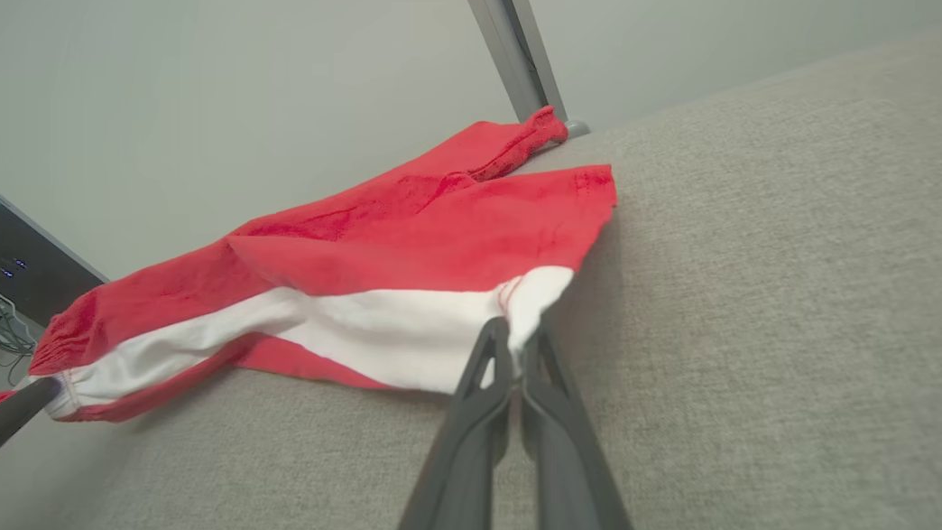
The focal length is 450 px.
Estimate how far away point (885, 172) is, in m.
0.163
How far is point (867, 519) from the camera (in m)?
0.096
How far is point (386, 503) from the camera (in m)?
0.145
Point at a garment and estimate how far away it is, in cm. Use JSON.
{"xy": [348, 292], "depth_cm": 16.9}
